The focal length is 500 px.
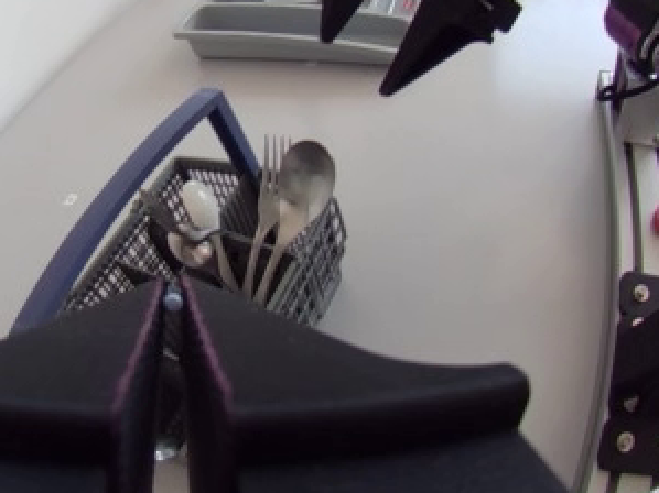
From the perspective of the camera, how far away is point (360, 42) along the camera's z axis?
66.8 centimetres

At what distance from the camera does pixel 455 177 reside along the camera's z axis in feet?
1.68

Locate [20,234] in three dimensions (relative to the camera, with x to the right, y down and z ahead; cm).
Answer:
(-38.6, -0.5, 54.7)

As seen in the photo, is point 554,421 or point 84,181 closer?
point 554,421

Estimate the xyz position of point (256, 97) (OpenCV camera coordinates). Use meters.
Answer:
(-0.093, -0.196, 0.637)

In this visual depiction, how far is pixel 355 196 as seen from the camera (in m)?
0.52

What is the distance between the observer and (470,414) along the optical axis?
4.9 cm

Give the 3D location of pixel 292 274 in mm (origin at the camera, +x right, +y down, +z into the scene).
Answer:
(-24, 18, 333)

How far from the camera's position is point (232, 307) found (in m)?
0.08

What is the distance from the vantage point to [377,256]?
1.547 feet

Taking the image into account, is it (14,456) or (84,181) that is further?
(84,181)

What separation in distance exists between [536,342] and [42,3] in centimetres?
92.0

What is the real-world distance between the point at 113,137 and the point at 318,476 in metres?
0.68

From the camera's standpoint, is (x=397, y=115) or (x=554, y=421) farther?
(x=397, y=115)

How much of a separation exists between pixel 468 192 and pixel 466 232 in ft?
0.16

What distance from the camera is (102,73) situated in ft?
2.44

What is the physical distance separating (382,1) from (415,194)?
0.35m

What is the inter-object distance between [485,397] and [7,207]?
2.282 ft

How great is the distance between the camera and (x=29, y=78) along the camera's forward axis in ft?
2.42

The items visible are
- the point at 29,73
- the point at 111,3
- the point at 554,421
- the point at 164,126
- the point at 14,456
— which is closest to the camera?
the point at 14,456

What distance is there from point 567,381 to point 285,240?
26.5cm

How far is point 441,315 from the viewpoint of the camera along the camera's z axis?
1.405 feet

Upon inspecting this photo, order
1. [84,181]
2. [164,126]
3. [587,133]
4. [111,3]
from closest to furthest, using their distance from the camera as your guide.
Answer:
[164,126] → [587,133] → [84,181] → [111,3]
